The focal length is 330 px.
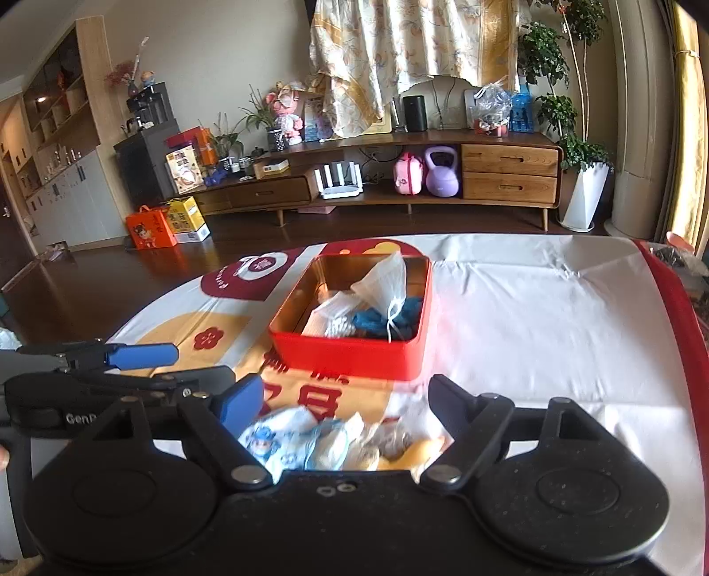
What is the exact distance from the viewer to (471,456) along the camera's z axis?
62mm

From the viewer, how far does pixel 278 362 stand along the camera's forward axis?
1.382ft

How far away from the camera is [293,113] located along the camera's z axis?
175.4 cm

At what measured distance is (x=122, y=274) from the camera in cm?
199.7

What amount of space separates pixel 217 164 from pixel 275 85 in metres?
0.698

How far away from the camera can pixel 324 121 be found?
174.6 cm

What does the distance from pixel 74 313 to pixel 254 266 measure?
204.9cm

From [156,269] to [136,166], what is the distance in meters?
0.851

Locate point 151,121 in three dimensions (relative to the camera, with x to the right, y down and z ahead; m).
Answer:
(-1.487, -1.374, 1.904)

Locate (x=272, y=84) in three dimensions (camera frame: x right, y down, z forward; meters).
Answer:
(-0.469, -1.355, 1.695)

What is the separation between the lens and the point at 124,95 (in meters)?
1.848

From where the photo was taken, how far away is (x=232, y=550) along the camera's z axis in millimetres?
36

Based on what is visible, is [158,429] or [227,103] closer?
[158,429]

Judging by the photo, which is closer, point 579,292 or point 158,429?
point 158,429

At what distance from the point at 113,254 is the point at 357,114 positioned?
2391 mm

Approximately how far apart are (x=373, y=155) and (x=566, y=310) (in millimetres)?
1714

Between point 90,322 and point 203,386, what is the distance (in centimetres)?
208.2

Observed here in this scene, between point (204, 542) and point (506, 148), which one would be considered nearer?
point (204, 542)

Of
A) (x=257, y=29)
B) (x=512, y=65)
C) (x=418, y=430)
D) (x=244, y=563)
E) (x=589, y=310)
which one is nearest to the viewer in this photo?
(x=244, y=563)

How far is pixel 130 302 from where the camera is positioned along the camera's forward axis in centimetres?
165.5

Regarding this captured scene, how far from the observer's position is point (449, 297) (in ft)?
1.540

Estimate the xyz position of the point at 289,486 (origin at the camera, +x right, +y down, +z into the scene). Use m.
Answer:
(-0.011, 0.034, 0.053)

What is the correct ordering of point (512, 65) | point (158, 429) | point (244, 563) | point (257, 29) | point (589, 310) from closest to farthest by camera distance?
point (244, 563)
point (158, 429)
point (589, 310)
point (512, 65)
point (257, 29)
